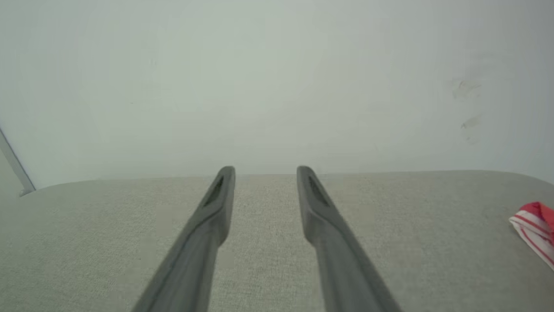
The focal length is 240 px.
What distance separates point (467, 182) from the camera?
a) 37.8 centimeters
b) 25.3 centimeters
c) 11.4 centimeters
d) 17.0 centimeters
a
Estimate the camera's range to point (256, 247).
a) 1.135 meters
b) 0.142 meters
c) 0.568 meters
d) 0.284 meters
d
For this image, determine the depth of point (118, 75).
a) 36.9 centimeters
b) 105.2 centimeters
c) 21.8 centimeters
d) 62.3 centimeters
d
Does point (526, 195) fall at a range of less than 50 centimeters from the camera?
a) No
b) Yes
b
